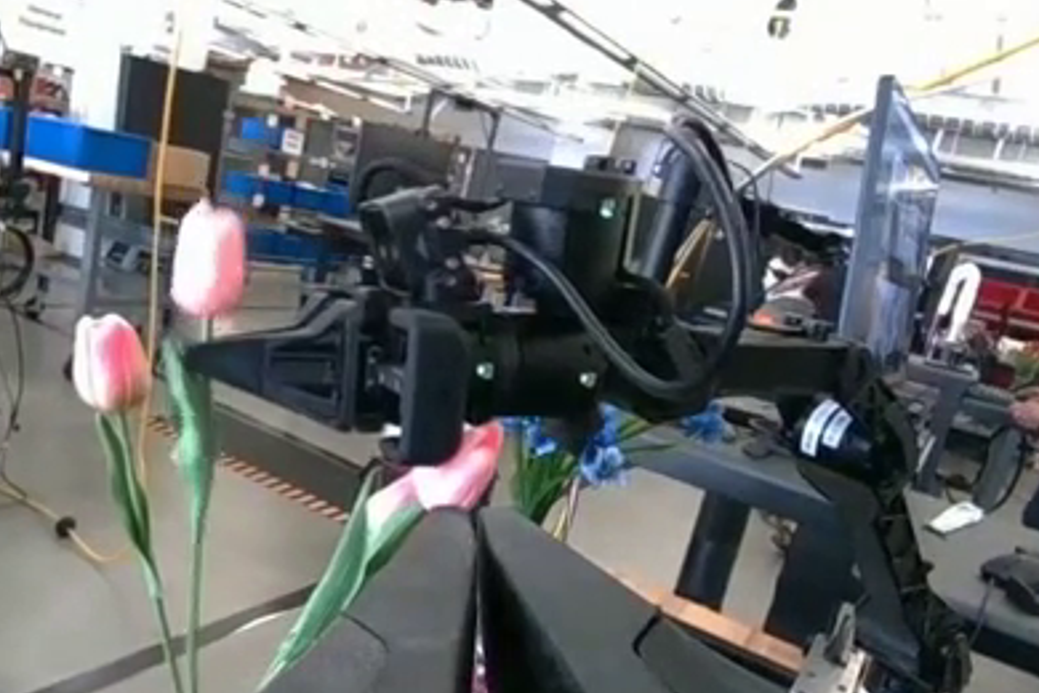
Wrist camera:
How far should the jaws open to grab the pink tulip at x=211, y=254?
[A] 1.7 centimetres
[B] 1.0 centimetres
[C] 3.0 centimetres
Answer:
[C] 3.0 centimetres
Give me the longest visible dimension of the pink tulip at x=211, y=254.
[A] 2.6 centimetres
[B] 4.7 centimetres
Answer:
[B] 4.7 centimetres
